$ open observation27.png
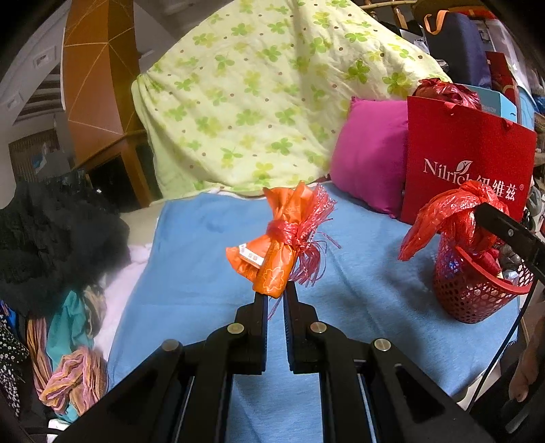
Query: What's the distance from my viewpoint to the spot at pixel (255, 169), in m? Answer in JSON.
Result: {"answer_m": 0.924}
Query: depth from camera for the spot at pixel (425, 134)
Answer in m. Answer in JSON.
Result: {"answer_m": 0.315}
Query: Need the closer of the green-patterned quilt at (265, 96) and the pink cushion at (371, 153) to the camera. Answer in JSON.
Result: {"answer": "pink cushion"}
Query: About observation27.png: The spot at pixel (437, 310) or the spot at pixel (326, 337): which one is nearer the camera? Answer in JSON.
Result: {"answer": "spot at pixel (326, 337)"}
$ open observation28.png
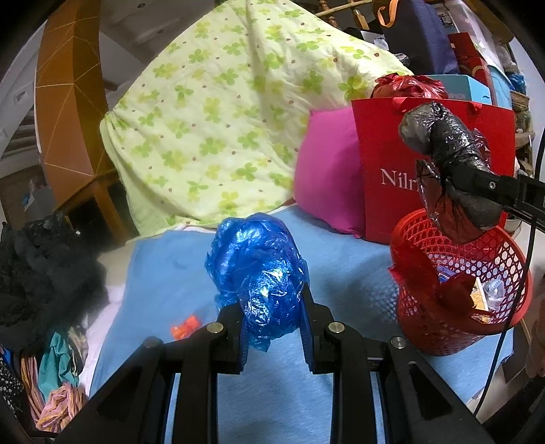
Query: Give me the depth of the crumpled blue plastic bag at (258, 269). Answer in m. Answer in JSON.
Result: {"answer_m": 0.108}
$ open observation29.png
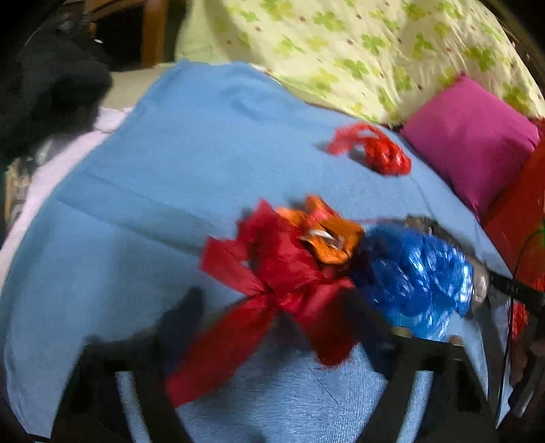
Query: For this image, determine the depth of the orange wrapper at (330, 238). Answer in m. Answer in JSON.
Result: {"answer_m": 0.136}
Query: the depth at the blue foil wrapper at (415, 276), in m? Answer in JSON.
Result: {"answer_m": 0.099}
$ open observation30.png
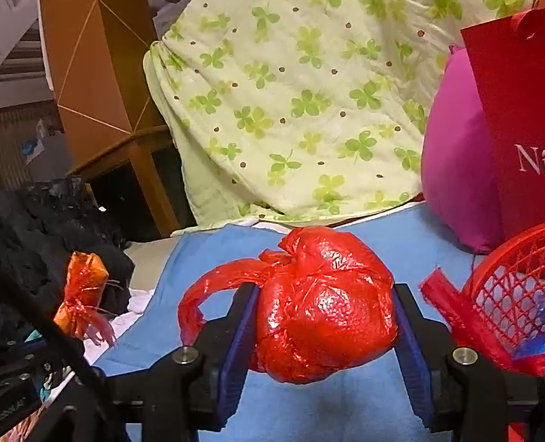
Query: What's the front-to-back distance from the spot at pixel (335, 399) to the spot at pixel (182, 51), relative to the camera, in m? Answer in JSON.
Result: {"answer_m": 0.842}
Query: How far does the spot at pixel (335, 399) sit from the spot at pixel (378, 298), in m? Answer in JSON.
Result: {"answer_m": 0.288}
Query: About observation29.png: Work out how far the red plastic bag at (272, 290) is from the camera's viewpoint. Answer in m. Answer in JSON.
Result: {"answer_m": 0.127}
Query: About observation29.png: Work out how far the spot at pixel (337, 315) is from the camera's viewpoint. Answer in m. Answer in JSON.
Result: {"answer_m": 0.104}
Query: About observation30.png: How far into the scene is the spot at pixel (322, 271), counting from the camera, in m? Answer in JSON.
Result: {"answer_m": 0.114}
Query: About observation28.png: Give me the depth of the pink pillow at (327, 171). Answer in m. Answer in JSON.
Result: {"answer_m": 0.520}
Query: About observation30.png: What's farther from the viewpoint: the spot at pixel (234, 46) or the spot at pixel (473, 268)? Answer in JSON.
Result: {"answer": "spot at pixel (234, 46)"}
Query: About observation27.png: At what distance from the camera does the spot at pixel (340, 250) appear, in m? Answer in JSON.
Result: {"answer_m": 0.454}
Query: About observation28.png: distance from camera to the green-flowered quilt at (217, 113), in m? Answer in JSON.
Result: {"answer_m": 0.907}
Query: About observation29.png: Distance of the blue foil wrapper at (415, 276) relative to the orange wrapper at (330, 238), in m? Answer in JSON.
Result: {"answer_m": 0.061}
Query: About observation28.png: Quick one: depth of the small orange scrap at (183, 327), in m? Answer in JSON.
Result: {"answer_m": 0.384}
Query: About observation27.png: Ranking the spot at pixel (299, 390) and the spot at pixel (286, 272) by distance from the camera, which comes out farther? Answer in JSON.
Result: {"answer": "spot at pixel (299, 390)"}
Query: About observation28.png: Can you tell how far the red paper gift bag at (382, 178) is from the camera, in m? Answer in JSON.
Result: {"answer_m": 0.362}
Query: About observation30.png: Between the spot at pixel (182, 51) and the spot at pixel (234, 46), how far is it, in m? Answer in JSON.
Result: {"answer_m": 0.222}
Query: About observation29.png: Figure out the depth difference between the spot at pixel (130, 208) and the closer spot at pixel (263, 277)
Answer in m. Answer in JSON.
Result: {"answer_m": 0.034}
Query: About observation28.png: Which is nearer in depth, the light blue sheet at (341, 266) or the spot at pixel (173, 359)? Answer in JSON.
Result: {"answer": "spot at pixel (173, 359)"}
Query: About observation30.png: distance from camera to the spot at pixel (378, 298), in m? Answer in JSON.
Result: {"answer_m": 0.105}
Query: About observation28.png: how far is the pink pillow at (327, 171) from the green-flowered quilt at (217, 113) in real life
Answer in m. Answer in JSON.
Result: {"answer_m": 0.720}
